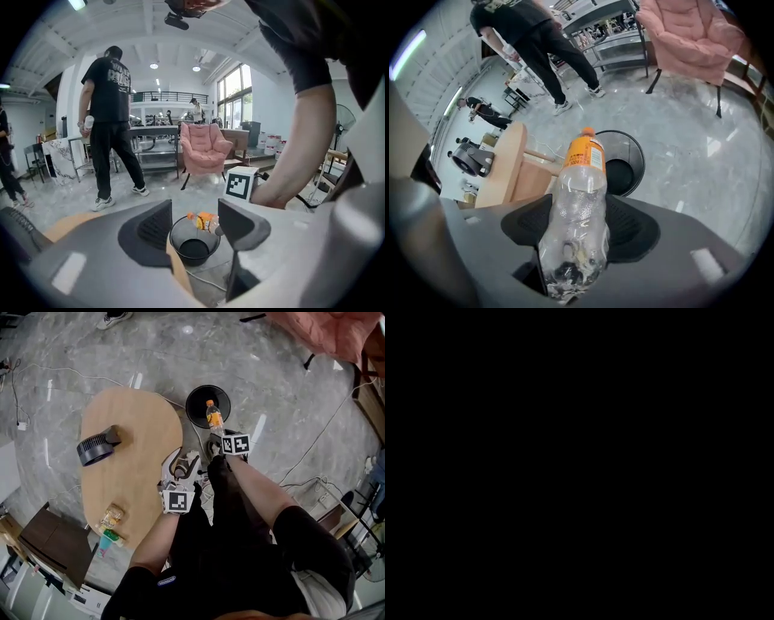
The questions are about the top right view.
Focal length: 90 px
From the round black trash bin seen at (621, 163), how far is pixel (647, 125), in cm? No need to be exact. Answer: They're about 31 cm apart.
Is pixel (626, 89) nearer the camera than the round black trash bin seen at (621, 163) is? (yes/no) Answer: No
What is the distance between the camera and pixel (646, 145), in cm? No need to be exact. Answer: I'd say 46 cm.
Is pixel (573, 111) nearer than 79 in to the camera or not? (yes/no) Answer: Yes
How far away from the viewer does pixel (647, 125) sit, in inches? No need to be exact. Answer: About 20 in from the camera.
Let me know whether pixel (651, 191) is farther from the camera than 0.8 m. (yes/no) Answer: No
